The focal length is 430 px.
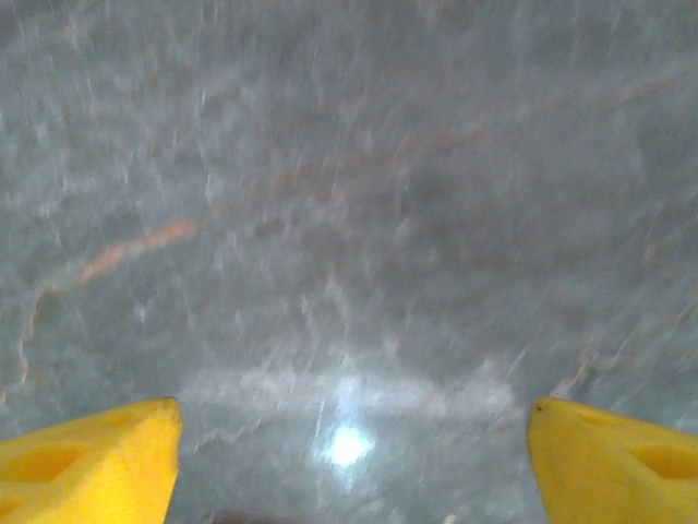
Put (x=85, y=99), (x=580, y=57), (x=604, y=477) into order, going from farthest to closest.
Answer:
1. (x=85, y=99)
2. (x=580, y=57)
3. (x=604, y=477)

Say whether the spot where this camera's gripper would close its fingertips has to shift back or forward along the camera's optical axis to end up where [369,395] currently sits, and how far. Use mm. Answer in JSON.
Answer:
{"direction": "forward", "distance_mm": 68}

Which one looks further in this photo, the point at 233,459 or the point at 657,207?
the point at 233,459

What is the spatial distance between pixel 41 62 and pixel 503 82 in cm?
17.4

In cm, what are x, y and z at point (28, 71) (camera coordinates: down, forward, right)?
(-7.3, 16.5, -12.7)

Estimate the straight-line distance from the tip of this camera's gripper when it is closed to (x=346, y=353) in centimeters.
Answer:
6.8

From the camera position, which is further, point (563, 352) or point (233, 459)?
point (233, 459)

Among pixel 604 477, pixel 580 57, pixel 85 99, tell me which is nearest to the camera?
pixel 604 477

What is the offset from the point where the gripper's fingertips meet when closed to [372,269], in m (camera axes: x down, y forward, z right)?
(-0.031, 0.063, 0.007)

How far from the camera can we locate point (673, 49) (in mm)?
135

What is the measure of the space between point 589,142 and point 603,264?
0.136 feet

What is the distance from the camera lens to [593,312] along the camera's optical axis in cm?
14.7

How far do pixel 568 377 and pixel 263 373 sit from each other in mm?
113

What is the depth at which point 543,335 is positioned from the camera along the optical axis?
0.15 metres

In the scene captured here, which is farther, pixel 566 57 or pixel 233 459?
pixel 233 459

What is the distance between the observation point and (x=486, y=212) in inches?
5.84

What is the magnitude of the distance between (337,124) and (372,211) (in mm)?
33

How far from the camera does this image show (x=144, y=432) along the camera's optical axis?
0.255 ft

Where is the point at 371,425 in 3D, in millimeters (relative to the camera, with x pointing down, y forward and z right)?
(64, 163, 7)

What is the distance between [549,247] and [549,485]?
0.08 m

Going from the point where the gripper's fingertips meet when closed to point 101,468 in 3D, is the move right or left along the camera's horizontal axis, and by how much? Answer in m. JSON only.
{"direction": "left", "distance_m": 0.039}

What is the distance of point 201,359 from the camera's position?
170 millimetres

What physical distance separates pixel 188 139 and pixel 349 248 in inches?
2.90

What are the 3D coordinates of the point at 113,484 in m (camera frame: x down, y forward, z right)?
(0.036, 0.068, -0.039)

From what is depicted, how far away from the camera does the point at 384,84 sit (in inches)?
5.83

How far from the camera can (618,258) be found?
0.14 metres

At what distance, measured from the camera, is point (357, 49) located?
148mm
